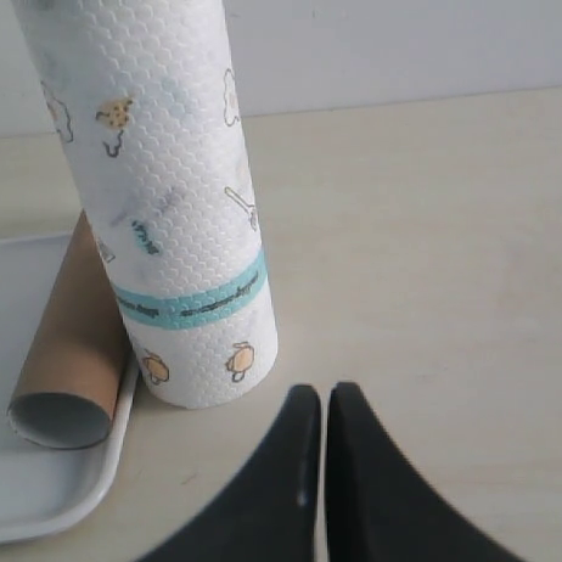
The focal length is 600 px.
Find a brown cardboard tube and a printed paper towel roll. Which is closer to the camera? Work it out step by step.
Brown cardboard tube: pixel (61, 406), depth ≈ 33.7 cm
Printed paper towel roll: pixel (138, 72), depth ≈ 23.1 cm
Depths: 23.1 < 33.7
Closer to the camera: printed paper towel roll
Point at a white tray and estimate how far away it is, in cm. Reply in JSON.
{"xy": [10, 489], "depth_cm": 31.0}
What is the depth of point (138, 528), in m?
0.286
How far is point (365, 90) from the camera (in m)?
0.647
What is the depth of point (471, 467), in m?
0.293
